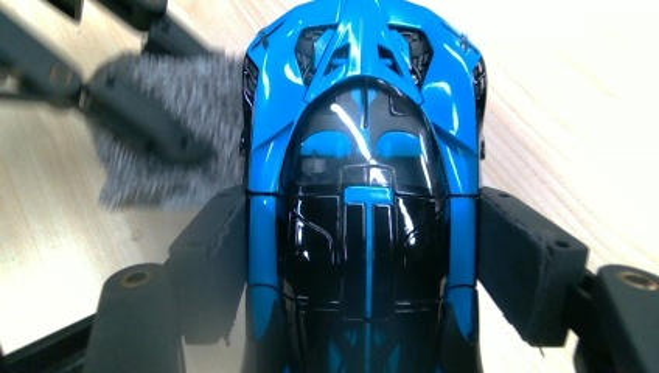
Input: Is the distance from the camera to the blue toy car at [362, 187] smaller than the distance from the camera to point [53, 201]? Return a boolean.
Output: true
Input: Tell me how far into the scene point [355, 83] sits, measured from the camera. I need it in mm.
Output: Point [355, 83] sits about 81 millimeters away.
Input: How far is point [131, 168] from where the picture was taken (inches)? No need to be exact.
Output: About 5 inches from the camera.
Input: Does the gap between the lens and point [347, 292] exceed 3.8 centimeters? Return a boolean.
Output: true
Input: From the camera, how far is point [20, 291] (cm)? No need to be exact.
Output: 16 centimeters.
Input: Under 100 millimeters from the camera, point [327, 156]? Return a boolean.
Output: true
